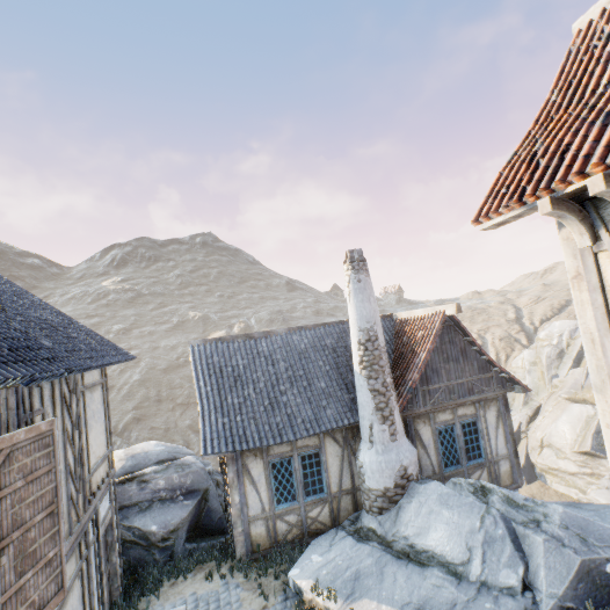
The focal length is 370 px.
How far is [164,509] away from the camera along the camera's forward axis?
36.4ft

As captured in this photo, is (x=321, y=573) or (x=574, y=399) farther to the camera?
(x=574, y=399)

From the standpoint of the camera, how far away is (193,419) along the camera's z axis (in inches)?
1528

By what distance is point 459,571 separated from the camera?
799 centimetres

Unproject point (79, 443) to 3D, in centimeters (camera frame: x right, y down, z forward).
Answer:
(-436, 266, 722)

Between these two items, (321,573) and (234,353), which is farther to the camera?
(234,353)

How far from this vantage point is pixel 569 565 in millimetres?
7175

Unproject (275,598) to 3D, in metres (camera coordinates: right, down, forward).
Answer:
(-0.68, 6.68, 8.74)

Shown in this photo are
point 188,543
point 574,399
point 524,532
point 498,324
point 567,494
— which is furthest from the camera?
point 498,324

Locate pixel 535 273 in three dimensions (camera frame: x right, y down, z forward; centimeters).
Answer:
(4890, -691, 7944)

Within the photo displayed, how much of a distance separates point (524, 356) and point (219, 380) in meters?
38.3

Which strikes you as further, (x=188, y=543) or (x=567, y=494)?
(x=567, y=494)

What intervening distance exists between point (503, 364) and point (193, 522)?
4131 cm

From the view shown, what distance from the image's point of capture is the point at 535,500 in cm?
860

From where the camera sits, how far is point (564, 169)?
363 centimetres

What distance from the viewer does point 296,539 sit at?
10626 mm

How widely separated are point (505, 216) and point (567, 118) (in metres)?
1.30

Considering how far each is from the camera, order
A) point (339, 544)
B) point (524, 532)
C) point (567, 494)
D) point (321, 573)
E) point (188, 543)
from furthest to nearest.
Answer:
point (567, 494), point (188, 543), point (339, 544), point (321, 573), point (524, 532)

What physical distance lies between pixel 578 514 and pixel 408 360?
17.6ft

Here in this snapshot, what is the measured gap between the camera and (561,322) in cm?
3771

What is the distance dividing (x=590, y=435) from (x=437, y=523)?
27303 mm

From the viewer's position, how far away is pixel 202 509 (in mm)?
11728

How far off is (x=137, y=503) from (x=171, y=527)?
1.22 metres
